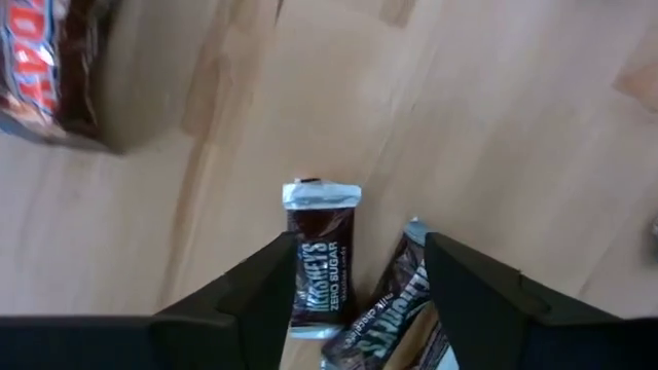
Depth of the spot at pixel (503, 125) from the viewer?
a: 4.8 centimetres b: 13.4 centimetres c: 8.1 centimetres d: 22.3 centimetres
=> b
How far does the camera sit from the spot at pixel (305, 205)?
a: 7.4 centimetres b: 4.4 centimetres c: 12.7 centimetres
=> c
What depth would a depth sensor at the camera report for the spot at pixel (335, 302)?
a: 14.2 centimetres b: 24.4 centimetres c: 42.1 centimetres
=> a
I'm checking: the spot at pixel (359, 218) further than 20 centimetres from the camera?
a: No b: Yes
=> a
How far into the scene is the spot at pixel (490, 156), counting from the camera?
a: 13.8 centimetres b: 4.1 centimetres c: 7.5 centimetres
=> a
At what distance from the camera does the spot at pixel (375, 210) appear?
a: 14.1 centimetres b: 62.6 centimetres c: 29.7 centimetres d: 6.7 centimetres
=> a
